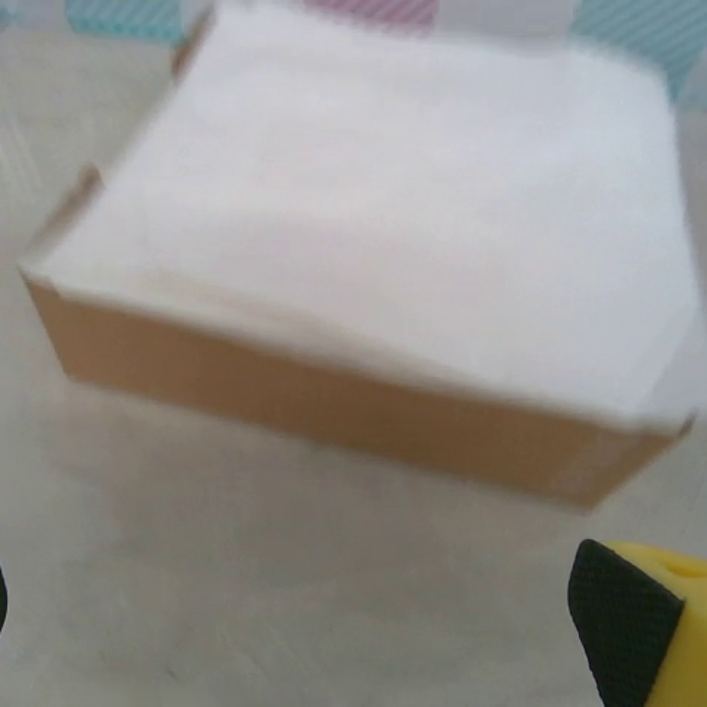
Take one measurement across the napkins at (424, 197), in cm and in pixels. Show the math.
Physical size ≈ 20.2 cm
Endpoints: (135, 138), (691, 253)
Size in the image = sqrt((691 - 135)^2 + (253 - 138)^2) = 568 px
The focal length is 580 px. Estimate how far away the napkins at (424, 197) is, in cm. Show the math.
Distance = focal length * physical size / size in the image = 580 * 20.2 / 568 = 20.6 cm
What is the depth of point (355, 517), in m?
0.20
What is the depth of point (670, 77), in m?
0.39
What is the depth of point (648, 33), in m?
0.37
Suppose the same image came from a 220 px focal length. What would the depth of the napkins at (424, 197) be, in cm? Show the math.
Distance = focal length * physical size / size in the image = 220 * 20.2 / 568 = 7.8 cm
